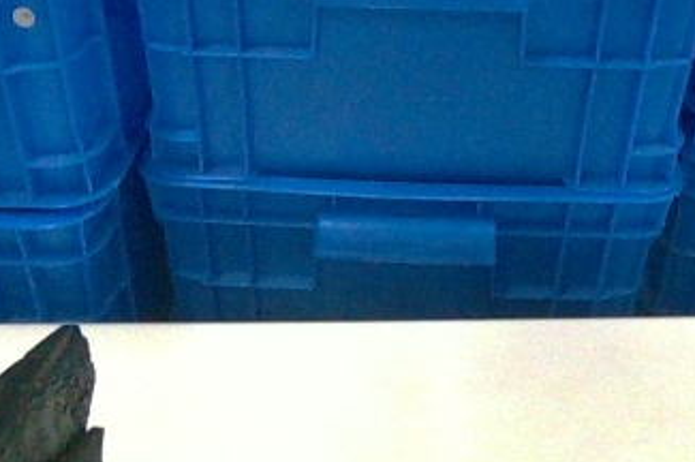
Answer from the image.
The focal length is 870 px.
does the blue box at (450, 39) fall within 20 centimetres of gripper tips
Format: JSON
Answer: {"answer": false}
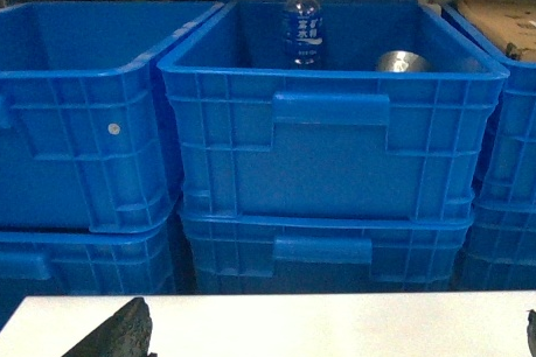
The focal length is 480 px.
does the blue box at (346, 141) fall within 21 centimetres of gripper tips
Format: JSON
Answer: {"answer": false}
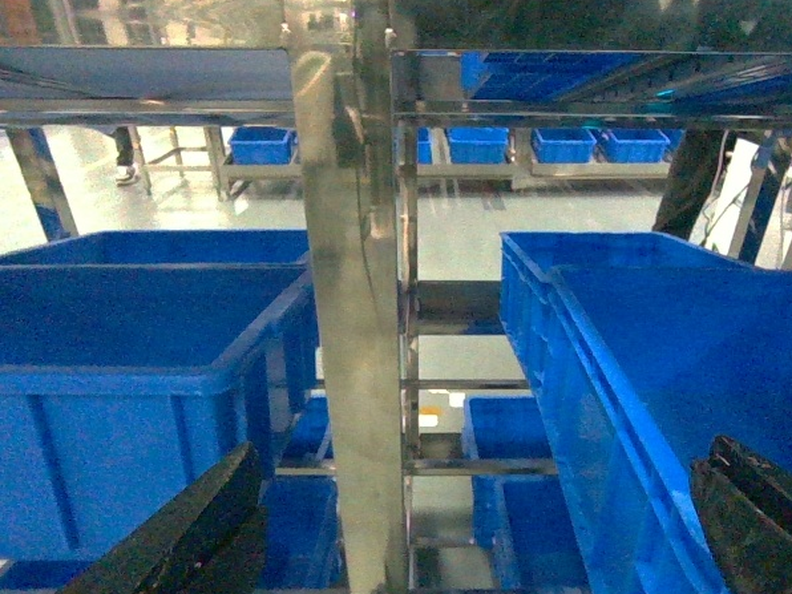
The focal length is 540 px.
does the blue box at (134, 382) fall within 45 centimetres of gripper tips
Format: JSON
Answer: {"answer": true}
